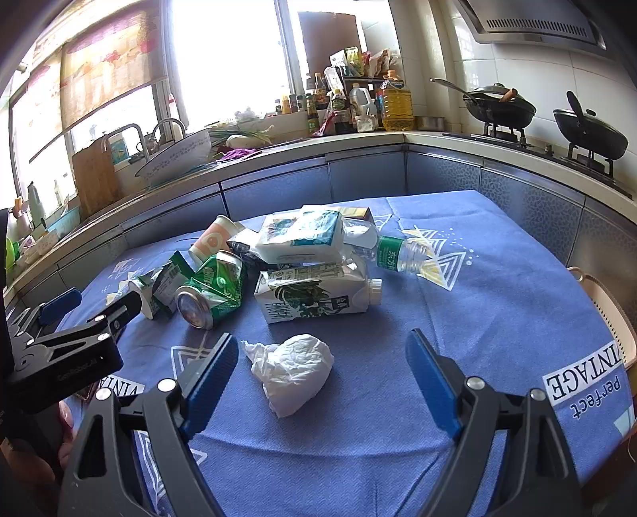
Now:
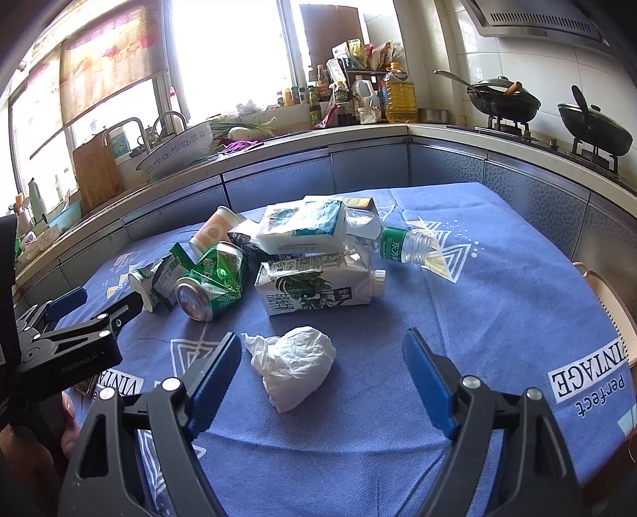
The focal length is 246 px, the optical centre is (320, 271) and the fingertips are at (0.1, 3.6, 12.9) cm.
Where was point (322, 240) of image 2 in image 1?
[320, 250]
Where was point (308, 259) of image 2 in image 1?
[306, 269]
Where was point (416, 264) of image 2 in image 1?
[411, 272]
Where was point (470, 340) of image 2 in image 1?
[465, 346]
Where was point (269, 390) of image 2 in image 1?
[269, 396]
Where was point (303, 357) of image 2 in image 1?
[302, 364]
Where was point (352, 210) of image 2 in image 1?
[349, 219]
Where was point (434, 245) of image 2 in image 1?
[429, 254]
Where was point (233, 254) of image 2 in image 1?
[233, 263]
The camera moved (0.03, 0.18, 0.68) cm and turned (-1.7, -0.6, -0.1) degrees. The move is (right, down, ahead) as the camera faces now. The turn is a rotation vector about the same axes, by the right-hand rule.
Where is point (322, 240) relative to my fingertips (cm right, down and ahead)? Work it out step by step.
Same point in image 1: (320, 250)
Lens distortion: small
Corrected for the turn = (320, 250) rotated by (1.7, 0.6, 0.1) degrees = (323, 243)
Shift in y = 243 - 240 = 3 px, too small to triangulate
Estimated depth ~ 25.3 cm
Right of the camera = (x - centre x) * depth / focal length = (322 - 320) * 25.3 / 246 = 0.2 cm
Down from the camera = (y - centre y) * depth / focal length = (240 - 271) * 25.3 / 246 = -3.2 cm
From the fingertips = (right, down, depth) - fingertips = (0.2, -3.2, 25.3) - (0.1, 3.6, 12.9) = (0.1, -6.8, 12.4) cm
Between the fingers? no
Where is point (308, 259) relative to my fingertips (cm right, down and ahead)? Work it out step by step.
Same point in image 1: (306, 269)
Lens distortion: small
Corrected for the turn = (306, 269) rotated by (1.7, 0.6, 0.1) degrees = (309, 262)
Shift in y = 262 - 259 = 3 px, too small to triangulate
Estimated depth ~ 26.4 cm
Right of the camera = (x - centre x) * depth / focal length = (308 - 320) * 26.4 / 246 = -1.3 cm
Down from the camera = (y - centre y) * depth / focal length = (259 - 271) * 26.4 / 246 = -1.3 cm
From the fingertips = (right, down, depth) - fingertips = (-1.3, -1.3, 26.4) - (0.1, 3.6, 12.9) = (-1.4, -4.9, 13.5) cm
Between the fingers? no
